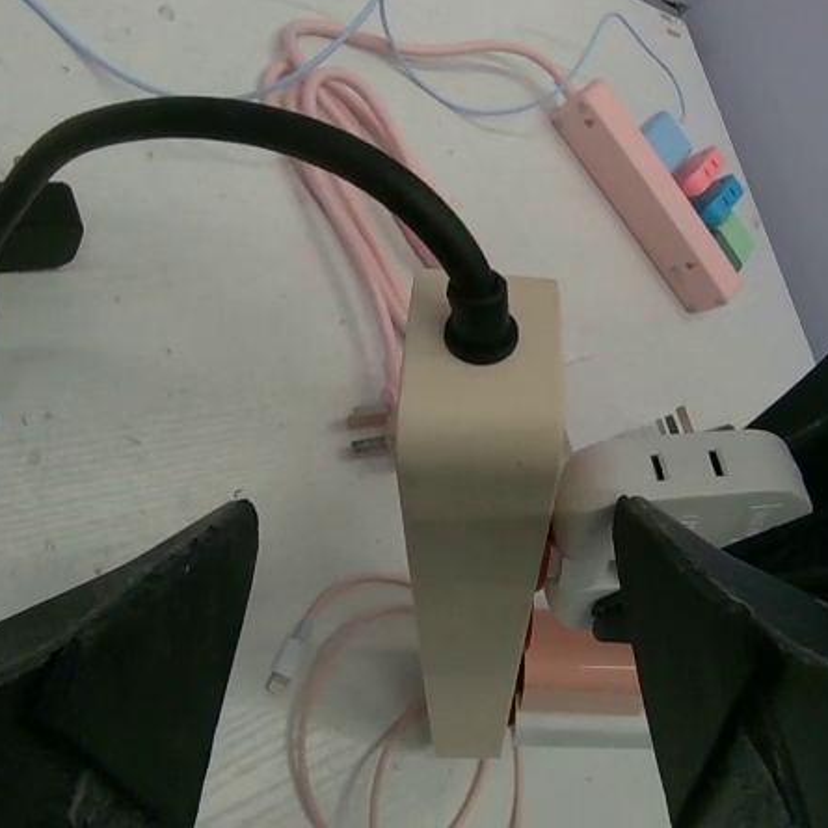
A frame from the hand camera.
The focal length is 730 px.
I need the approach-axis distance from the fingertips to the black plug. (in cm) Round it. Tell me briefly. Looks like 13 cm.
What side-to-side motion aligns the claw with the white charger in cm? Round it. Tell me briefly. About 6 cm right.
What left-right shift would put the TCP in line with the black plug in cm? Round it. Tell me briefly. Close to 14 cm left.
